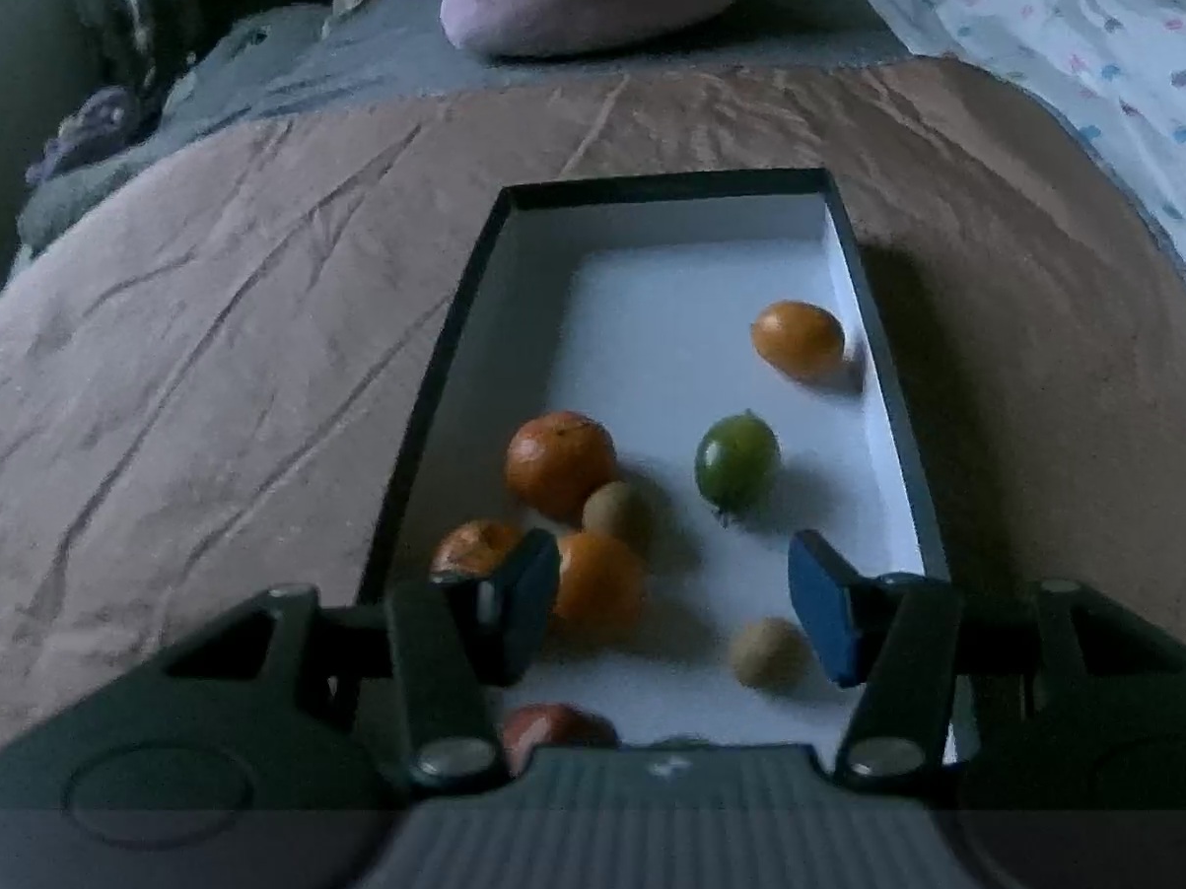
If an outpainting tool extended the scene outward past the large reddish-orange fruit at (x=560, y=457), away from the small tan fruit at (x=768, y=649), which border would grow, right or left?
=> Left.
If detections are sorted by top-left-origin y in ascending order, which comes first, the large reddish-orange fruit at (x=560, y=457) or the small tan fruit at (x=768, y=649)?
=> The large reddish-orange fruit.
When the wrist drifts right in the image from above the large reddish-orange fruit at (x=560, y=457), is it going away from or toward the small tan fruit at (x=768, y=649)?
=> Toward.
Trimming the image upward from its lower edge, which of the small tan fruit at (x=768, y=649) or the large reddish-orange fruit at (x=560, y=457) is the last to be trimmed off?
=> The large reddish-orange fruit.
